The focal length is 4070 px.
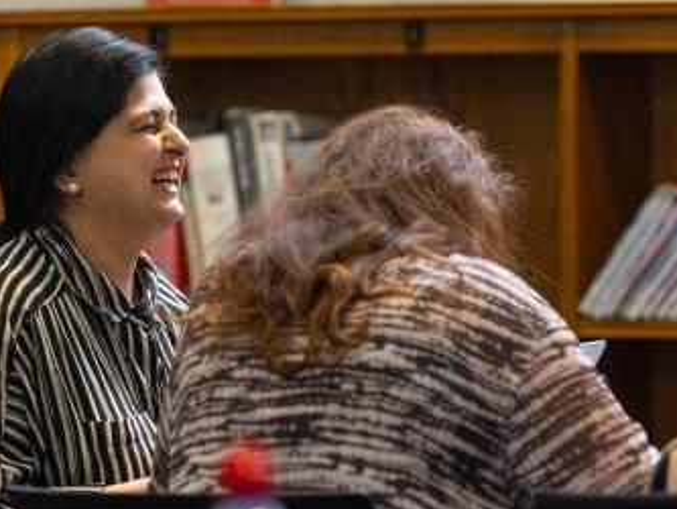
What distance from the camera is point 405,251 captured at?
14.6 ft

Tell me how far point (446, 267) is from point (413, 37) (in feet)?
10.8

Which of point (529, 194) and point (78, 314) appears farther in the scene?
point (529, 194)

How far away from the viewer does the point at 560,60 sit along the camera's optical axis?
25.8 ft

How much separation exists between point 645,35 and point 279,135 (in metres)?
0.85

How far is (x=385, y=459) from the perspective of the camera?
14.1ft

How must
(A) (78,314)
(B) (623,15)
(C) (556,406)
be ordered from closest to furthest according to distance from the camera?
(C) (556,406), (A) (78,314), (B) (623,15)

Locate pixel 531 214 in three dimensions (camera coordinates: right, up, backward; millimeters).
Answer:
(392, 81, -8268)

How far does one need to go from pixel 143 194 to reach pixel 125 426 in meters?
0.53

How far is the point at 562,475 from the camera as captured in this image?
4.32 m

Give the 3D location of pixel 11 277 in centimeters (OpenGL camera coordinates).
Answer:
(-45, -3, -559)

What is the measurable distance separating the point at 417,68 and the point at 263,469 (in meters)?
6.25

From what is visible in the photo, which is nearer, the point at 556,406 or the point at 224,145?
the point at 556,406

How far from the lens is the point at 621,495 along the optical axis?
12.2 feet

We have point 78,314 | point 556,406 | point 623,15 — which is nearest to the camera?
point 556,406

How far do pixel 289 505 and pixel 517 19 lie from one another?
3.81m

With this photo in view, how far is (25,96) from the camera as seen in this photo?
6.00m

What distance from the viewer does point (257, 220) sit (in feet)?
15.1

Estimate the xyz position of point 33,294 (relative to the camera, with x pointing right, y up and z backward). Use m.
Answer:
(-0.42, -0.05, -5.56)

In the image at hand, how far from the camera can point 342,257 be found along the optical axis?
4479mm

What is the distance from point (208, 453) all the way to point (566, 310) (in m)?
3.17

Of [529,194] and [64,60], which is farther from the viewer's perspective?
[529,194]

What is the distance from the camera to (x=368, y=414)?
4.31m
